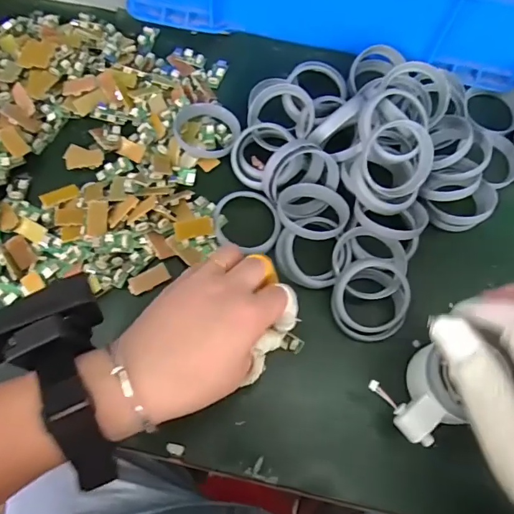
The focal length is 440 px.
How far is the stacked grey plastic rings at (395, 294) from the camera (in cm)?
34.9
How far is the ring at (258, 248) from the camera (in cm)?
37.8
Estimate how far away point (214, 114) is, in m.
0.394
